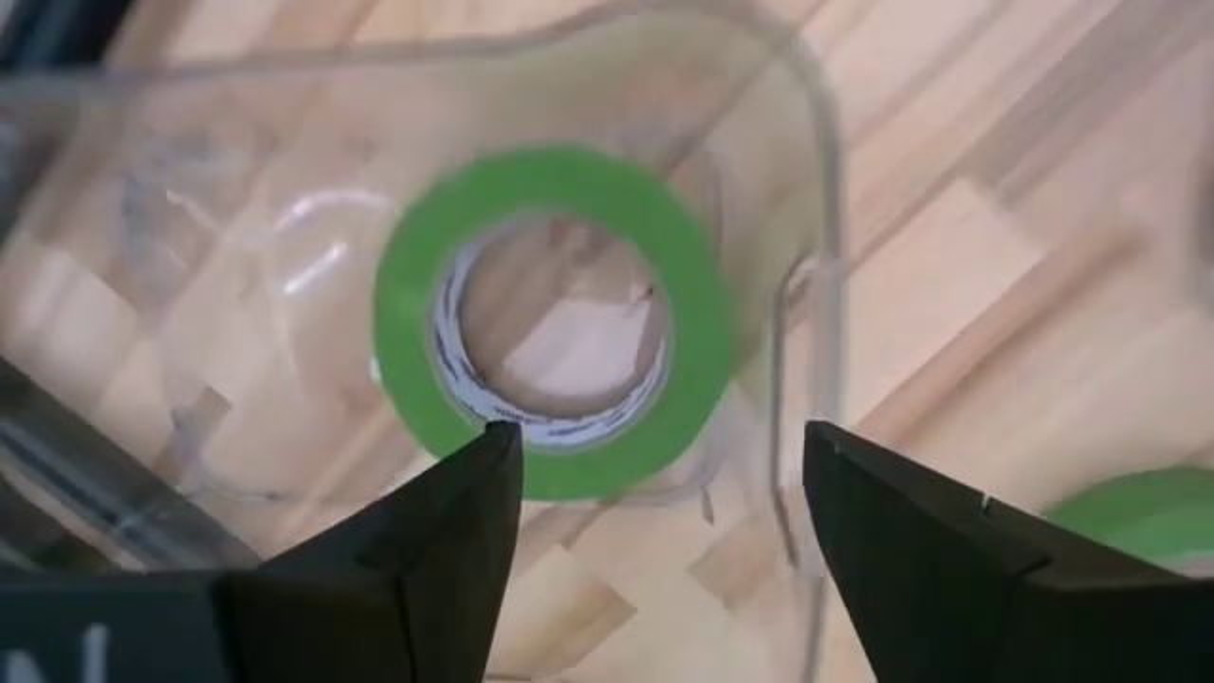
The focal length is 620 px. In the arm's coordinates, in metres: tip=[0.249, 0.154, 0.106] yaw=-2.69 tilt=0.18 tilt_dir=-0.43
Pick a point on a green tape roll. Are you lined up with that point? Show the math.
Green tape roll: pixel (537, 179)
Spot straight below the gripper: (677, 347)
Error right in the image ≈ -0.044 m
Error up in the image ≈ 0.052 m
Image right, in the arm's axes = (cos(yaw), sin(yaw)) = (cos(-2.69), sin(-2.69)) = (-0.900, -0.436)
Image up, in the arm's axes = (-sin(yaw), cos(yaw)) = (0.436, -0.900)
Move = error right × image right + error up × image up = -0.044 × (-0.900, -0.436) + 0.052 × (0.436, -0.900) = (0.062, -0.028) m
New position = tip + move = (0.249, 0.154) + (0.062, -0.028) = (0.311, 0.126) m
Distance to move = √(0.062² + (-0.028)²) = 0.068 m
Lined up (within 0.02 m)? 0.068 ≥ 0.02, so no
